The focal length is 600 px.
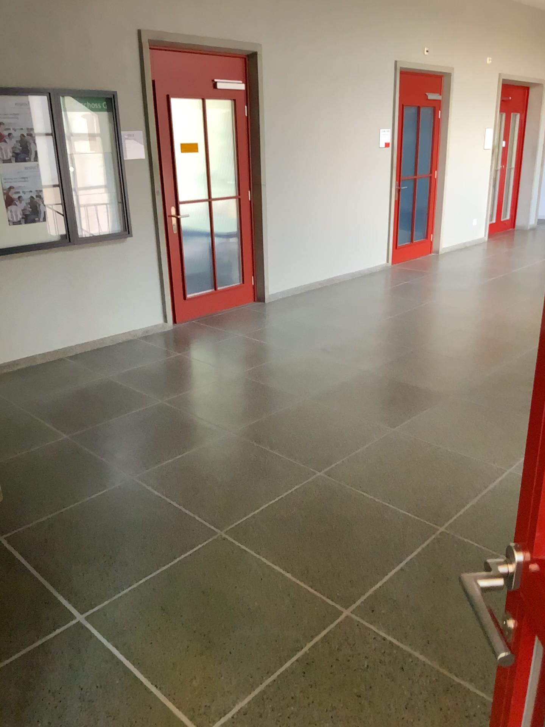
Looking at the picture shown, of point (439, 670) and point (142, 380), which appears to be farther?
point (142, 380)

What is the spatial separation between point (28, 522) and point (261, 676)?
1355 millimetres

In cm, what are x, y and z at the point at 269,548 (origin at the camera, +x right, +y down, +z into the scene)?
(-1, 80, 252)

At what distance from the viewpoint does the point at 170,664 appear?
1964 mm

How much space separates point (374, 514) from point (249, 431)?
1041 millimetres

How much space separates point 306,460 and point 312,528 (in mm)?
613

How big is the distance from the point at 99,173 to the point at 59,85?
674mm

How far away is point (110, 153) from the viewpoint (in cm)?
483

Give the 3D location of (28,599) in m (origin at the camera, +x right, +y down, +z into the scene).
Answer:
(-0.91, 0.91, 2.26)

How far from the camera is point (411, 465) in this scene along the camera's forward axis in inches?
124

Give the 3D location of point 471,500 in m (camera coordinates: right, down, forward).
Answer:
(0.92, 0.67, 2.80)

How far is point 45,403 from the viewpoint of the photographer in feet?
13.1

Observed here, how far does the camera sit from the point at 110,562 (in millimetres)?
2451

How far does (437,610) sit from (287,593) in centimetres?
55

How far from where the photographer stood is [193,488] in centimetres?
297

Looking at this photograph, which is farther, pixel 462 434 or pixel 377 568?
pixel 462 434

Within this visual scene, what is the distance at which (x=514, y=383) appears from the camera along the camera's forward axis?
163 inches

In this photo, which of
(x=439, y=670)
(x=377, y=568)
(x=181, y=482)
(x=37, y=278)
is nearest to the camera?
(x=439, y=670)

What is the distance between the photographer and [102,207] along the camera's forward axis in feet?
16.0

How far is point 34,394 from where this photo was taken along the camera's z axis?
4.12 metres

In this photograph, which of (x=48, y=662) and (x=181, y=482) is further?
(x=181, y=482)

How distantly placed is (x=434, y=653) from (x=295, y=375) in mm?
2565

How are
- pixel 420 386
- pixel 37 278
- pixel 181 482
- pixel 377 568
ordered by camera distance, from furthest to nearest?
pixel 37 278
pixel 420 386
pixel 181 482
pixel 377 568
